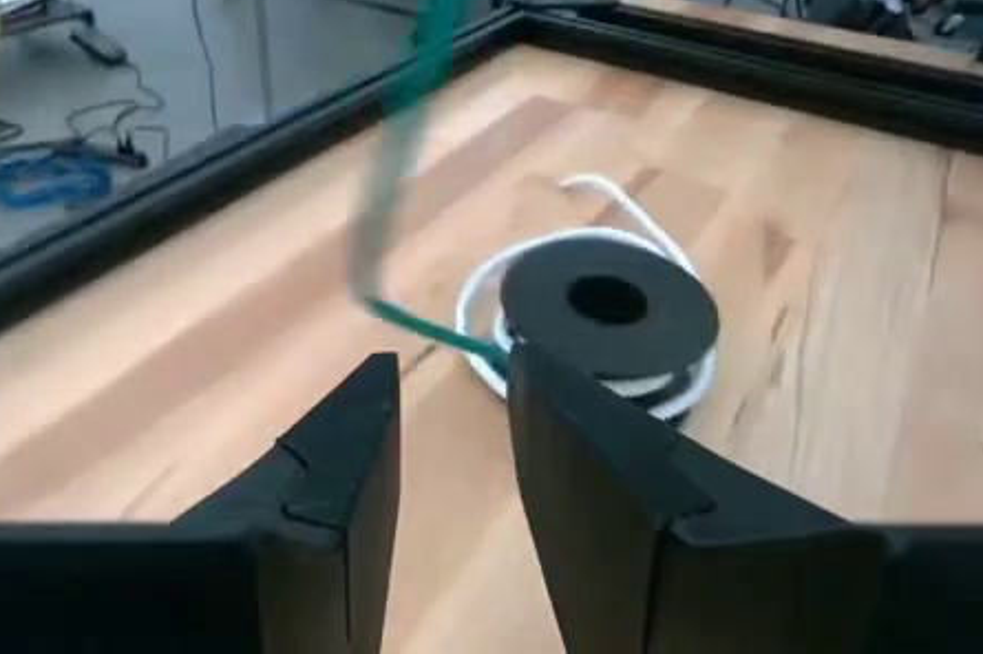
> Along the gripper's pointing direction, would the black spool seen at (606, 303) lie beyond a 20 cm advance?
No.
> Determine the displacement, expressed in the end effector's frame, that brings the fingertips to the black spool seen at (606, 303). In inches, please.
Right: 2.5 in, then down: 1.5 in, then forward: 4.9 in.
